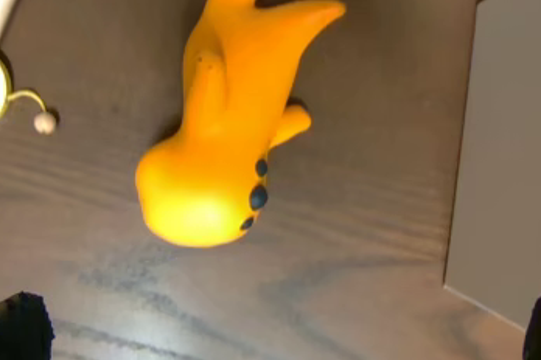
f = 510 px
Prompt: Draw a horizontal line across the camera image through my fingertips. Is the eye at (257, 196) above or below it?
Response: Above.

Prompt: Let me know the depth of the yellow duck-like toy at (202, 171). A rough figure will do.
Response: Roughly 24cm.

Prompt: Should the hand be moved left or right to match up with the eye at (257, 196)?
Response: Left.

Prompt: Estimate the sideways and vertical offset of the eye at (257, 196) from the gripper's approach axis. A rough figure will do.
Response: 1cm left, then 6cm down.

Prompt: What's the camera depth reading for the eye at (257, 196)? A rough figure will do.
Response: Roughly 25cm.

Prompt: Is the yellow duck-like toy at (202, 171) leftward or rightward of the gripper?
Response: Left.

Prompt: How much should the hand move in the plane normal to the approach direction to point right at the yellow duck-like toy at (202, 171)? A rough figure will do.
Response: 4cm left, then 5cm down.

